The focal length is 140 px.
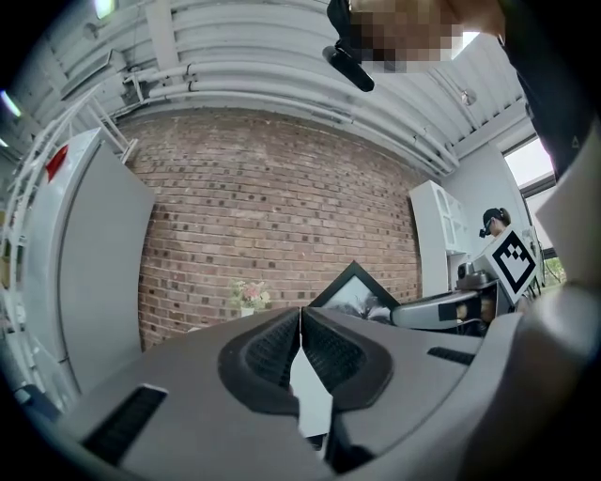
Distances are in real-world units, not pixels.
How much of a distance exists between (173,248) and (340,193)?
1237 mm

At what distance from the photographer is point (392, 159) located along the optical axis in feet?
4.842

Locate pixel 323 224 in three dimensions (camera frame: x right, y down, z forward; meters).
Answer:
(0.155, -0.103, 0.987)

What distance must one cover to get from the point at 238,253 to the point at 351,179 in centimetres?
107.8

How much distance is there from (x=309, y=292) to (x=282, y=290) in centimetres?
17.3

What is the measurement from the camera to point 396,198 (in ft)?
4.237

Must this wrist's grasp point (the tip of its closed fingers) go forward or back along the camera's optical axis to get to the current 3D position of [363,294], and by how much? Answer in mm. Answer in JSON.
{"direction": "forward", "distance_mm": 69}

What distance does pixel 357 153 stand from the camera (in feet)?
4.213

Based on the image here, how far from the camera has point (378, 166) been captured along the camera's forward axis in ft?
4.379

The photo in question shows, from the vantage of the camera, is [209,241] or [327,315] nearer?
[327,315]

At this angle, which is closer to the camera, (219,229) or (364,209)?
(219,229)

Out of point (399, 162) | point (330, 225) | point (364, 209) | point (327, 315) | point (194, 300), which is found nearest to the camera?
point (327, 315)

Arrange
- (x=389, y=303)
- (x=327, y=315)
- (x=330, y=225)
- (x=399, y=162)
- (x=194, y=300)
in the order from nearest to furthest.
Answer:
(x=327, y=315) < (x=389, y=303) < (x=194, y=300) < (x=330, y=225) < (x=399, y=162)

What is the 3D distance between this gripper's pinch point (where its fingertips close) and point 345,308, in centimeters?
9.1

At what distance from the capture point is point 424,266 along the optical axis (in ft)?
3.548

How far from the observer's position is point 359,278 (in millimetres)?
192

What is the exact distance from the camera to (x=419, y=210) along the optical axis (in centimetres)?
118.3

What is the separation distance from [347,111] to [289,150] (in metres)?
0.757

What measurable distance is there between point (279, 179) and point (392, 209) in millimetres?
1080

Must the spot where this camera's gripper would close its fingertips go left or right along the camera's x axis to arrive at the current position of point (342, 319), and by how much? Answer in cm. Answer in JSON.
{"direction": "right", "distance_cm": 1.7}

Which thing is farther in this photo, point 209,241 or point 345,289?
point 209,241

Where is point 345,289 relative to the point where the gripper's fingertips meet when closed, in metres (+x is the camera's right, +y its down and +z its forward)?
(0.053, 0.018, 0.077)

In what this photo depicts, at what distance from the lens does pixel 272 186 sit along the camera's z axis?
948 millimetres

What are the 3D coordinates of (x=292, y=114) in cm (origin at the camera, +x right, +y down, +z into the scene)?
(-9.2, -129.2, 119.1)

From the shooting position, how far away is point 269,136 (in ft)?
3.423

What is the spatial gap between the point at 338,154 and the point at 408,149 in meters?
1.139

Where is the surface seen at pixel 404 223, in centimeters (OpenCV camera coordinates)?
(103.5, -15.6, 124.4)
